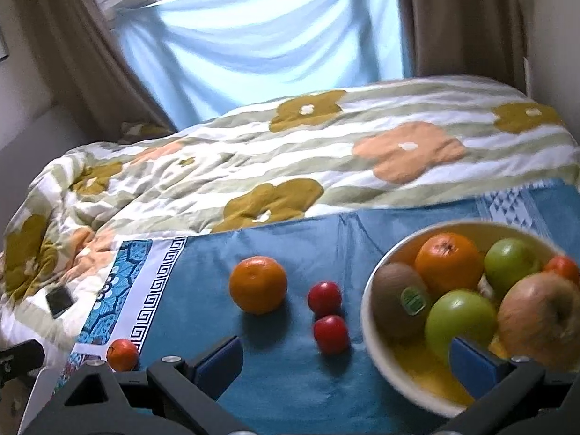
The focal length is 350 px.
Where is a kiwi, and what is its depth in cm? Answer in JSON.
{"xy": [400, 303], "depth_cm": 26.7}
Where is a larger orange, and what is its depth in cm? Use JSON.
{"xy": [259, 278], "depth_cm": 32.2}
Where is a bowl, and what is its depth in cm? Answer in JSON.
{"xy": [446, 402], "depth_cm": 23.0}
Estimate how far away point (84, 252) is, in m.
0.857
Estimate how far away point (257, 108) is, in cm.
123.1
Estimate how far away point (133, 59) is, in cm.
129.5
